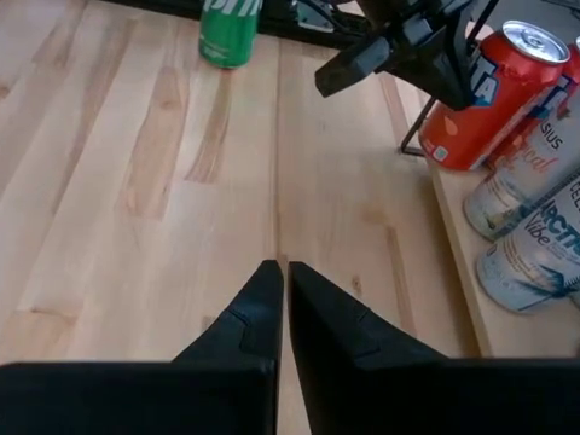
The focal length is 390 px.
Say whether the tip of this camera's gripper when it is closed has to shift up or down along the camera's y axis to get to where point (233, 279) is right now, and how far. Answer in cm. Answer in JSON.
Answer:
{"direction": "down", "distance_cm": 3.2}

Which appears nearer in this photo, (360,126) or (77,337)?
(77,337)

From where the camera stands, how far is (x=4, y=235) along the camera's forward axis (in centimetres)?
28.4

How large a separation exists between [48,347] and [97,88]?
0.898ft

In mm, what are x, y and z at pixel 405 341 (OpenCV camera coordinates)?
(19, 20, 66)

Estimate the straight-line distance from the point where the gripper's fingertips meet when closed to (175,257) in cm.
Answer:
22.4

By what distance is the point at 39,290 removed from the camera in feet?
0.881

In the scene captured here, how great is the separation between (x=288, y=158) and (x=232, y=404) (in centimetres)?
38.5

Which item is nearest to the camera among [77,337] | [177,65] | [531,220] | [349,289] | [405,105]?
[77,337]

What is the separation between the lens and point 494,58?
1.032 feet

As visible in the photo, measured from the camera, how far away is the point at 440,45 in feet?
0.990

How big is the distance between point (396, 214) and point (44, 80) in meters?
0.391

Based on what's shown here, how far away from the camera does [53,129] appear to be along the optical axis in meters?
0.354

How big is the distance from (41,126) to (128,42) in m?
0.168

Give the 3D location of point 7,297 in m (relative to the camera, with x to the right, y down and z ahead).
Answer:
(-0.200, 0.057, 0.260)

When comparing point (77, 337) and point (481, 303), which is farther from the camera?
point (481, 303)

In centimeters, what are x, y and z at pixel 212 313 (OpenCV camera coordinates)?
(-5.9, 7.3, 29.5)

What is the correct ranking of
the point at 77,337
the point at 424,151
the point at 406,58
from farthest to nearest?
the point at 424,151
the point at 406,58
the point at 77,337

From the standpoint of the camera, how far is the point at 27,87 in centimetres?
37.5

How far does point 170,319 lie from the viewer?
284 mm

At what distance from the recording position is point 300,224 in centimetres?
36.6

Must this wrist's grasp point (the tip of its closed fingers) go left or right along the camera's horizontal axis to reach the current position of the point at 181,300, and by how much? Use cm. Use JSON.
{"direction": "left", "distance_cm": 8.3}

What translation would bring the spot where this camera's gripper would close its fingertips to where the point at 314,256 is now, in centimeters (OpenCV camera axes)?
(2.0, 1.7, 24.0)

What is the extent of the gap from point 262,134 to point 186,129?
81mm

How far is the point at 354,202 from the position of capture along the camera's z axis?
400 millimetres

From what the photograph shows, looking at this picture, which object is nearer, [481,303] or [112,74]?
[481,303]

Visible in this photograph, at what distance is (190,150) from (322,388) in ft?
1.121
